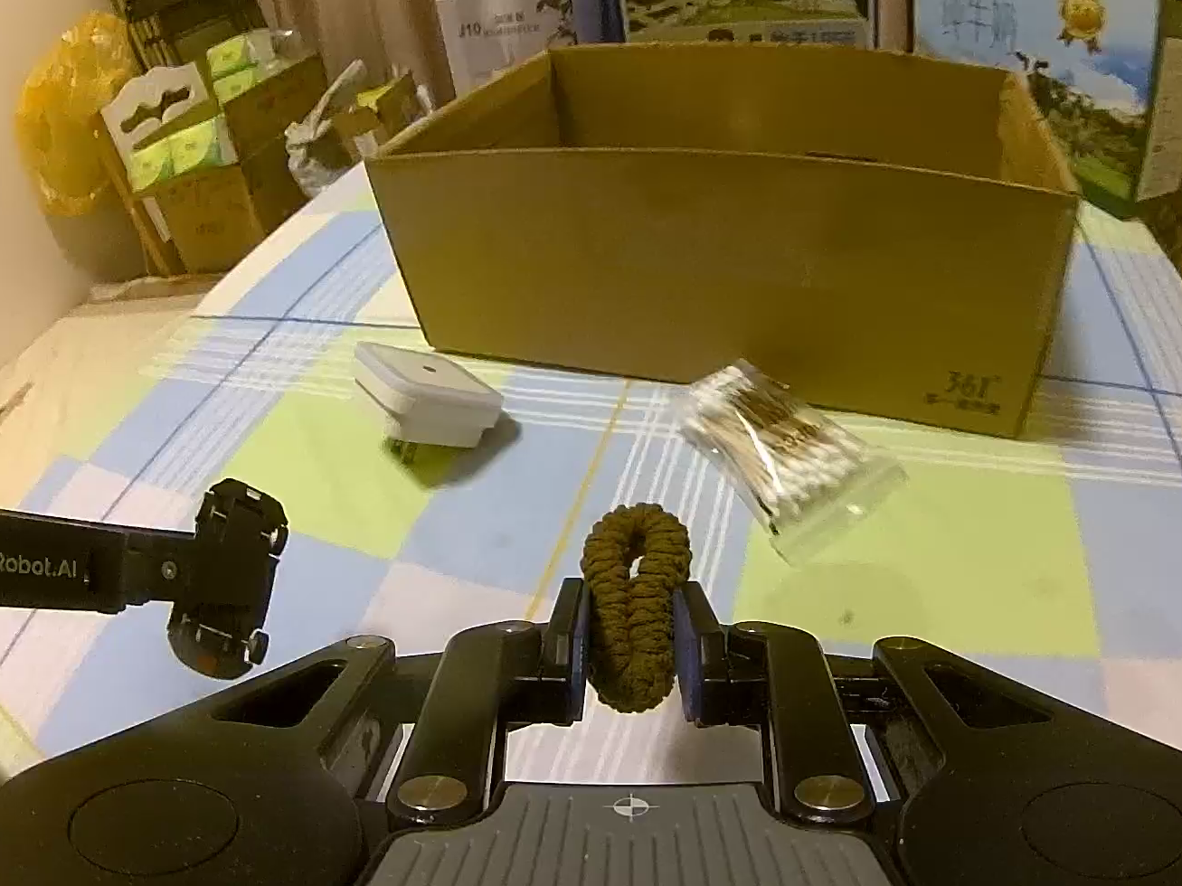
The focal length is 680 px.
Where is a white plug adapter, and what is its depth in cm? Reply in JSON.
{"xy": [428, 393], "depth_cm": 28.8}
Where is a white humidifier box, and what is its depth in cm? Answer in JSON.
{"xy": [508, 26], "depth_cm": 49.3}
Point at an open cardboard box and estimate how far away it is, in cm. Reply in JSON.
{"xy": [722, 261], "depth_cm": 28.0}
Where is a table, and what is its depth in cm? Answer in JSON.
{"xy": [1175, 533], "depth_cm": 23.1}
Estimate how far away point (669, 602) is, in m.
0.12
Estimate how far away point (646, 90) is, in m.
0.44
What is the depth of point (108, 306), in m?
1.22
